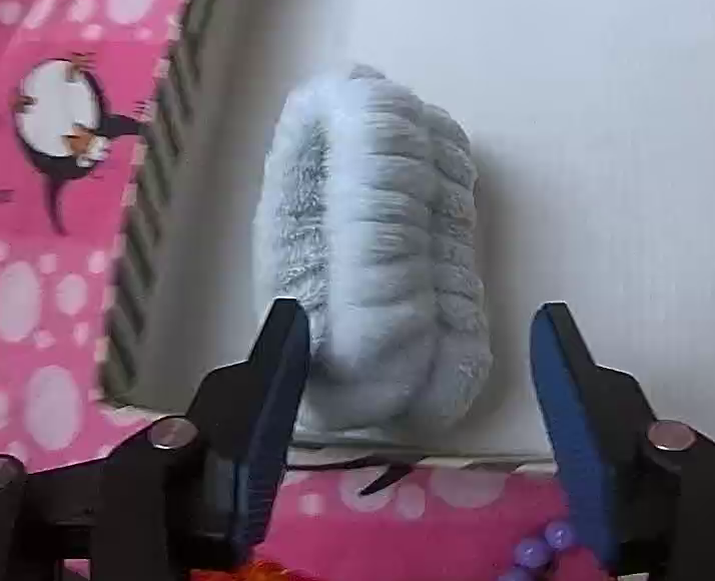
Which is the more faraway one, point 682,472 or the pink penguin-print blanket seen at 26,38? Answer: The pink penguin-print blanket seen at 26,38
Compared to point 593,409, how much farther from the lens is point 638,255 (cm)? Answer: About 8.3 centimeters
Depth to point 555,119, please. Use cm. Answer: About 17.8 centimeters
What distance separates point 319,472 from the camera (cm)? Answer: About 16.1 centimeters
